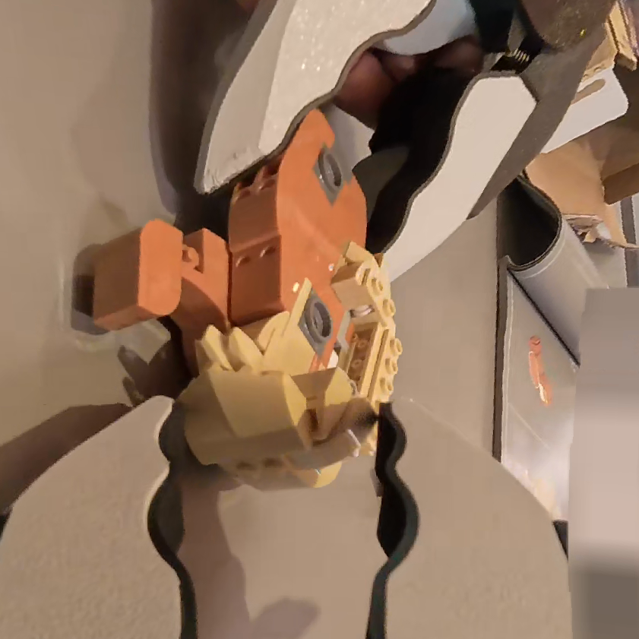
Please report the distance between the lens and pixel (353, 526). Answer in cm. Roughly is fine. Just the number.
20

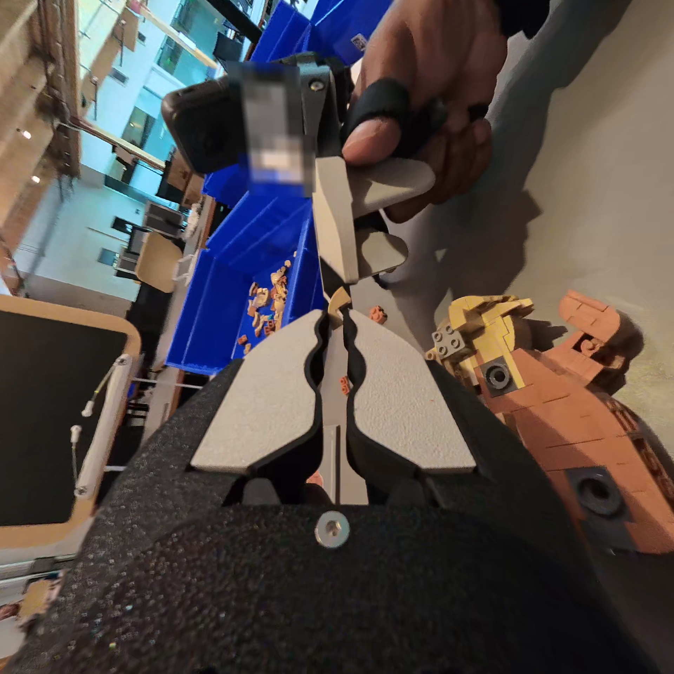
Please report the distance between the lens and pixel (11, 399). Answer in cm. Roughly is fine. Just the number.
41

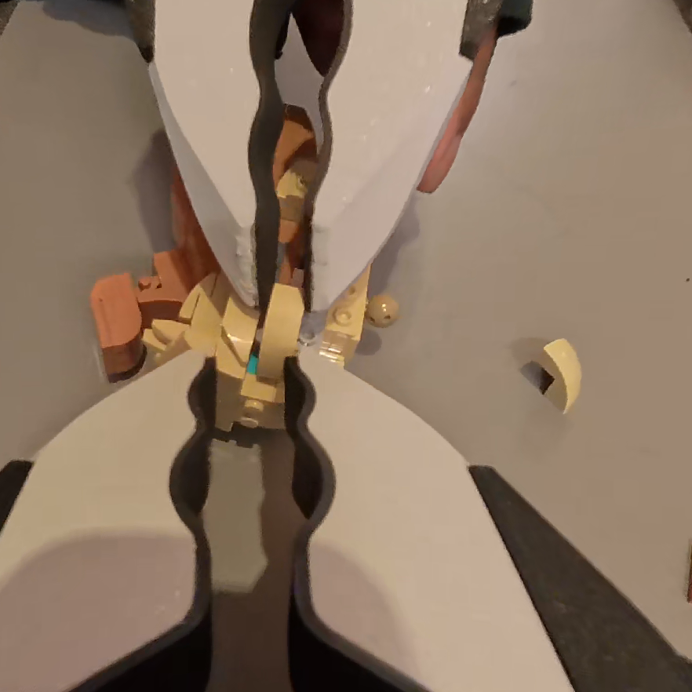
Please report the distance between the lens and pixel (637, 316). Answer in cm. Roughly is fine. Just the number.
22

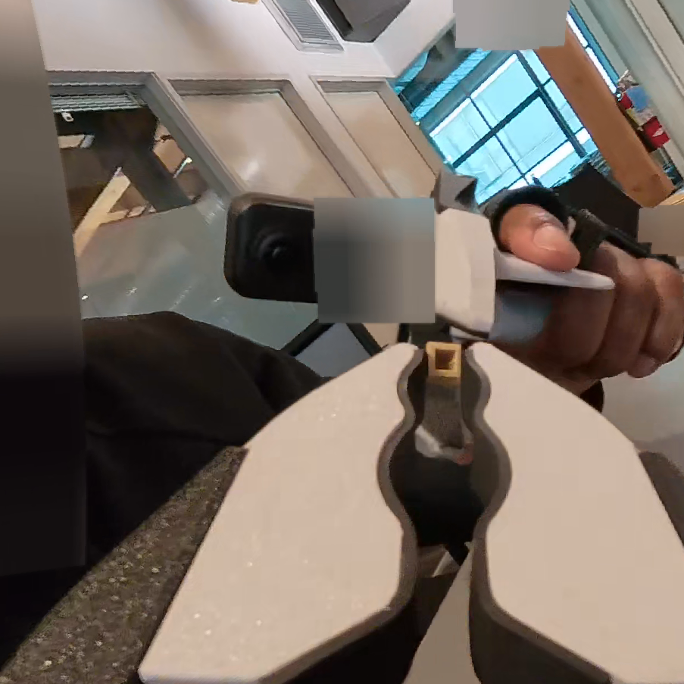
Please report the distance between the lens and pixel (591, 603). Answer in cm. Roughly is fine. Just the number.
6

